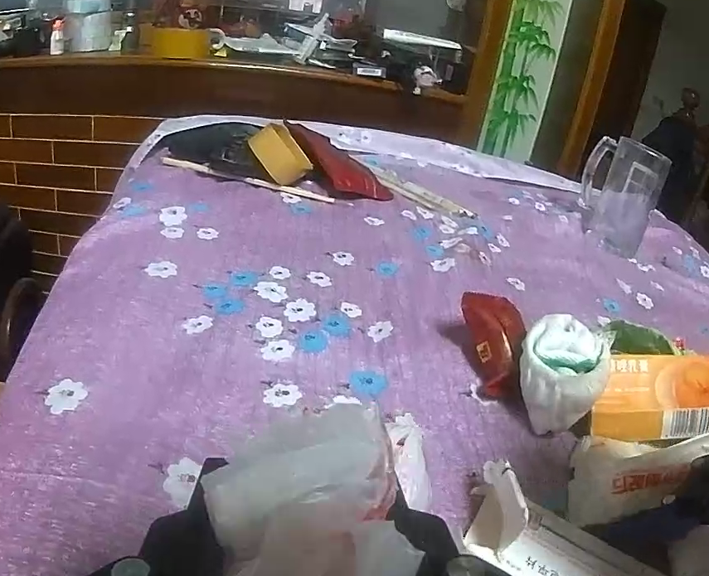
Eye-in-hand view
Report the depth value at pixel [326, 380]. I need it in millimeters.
290 millimeters
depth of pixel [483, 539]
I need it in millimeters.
205 millimeters
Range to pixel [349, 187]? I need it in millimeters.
537 millimeters
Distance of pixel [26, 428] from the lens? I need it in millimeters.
201 millimeters
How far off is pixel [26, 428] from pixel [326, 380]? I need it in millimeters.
167 millimeters
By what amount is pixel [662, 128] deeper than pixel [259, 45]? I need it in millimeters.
1816 millimeters
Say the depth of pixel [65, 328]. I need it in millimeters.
272 millimeters
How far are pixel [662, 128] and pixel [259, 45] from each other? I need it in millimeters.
2864 millimeters
